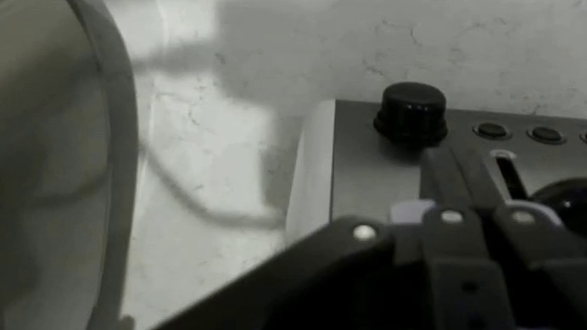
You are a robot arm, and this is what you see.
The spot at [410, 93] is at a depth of 24.3 cm.
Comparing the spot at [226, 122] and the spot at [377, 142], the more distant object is the spot at [226, 122].
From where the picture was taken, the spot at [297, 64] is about 29.1 cm away.
